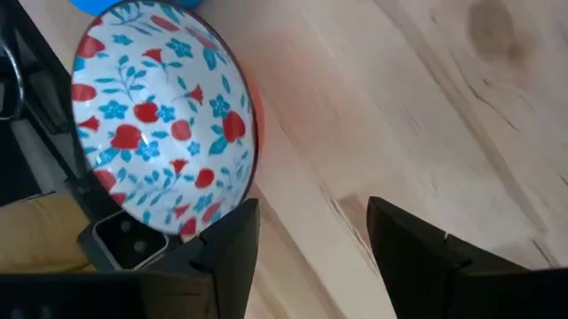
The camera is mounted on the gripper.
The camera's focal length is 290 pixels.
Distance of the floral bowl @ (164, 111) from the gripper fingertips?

Around 12.2 cm

